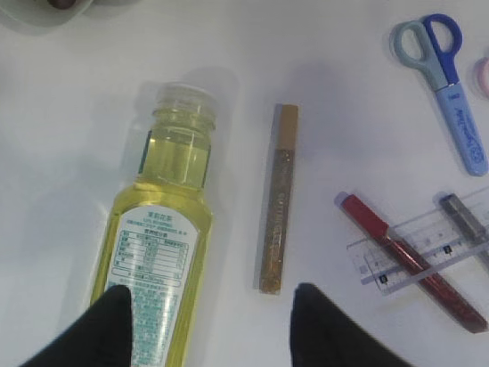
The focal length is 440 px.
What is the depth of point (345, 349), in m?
0.085
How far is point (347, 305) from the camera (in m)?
0.306
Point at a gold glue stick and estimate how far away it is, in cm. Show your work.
Location: (279, 209)
Endpoints: (269, 293), (289, 105)
Apparent span = √((289 − 269)² + (293 − 105)²) = 189 px
Physical span ≈ 12.9 cm
Distance = focal length × physical span / apparent span = 440 × 12.9 / 189 = 30.0 cm
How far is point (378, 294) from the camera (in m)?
0.308
